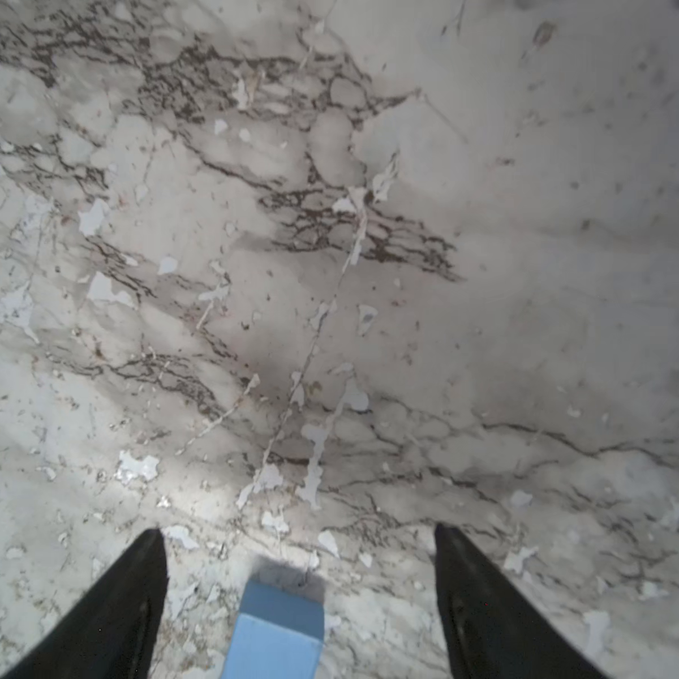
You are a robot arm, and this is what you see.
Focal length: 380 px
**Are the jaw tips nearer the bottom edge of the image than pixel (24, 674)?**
no

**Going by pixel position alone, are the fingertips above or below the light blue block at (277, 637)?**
above

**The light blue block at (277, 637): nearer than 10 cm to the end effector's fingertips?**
yes

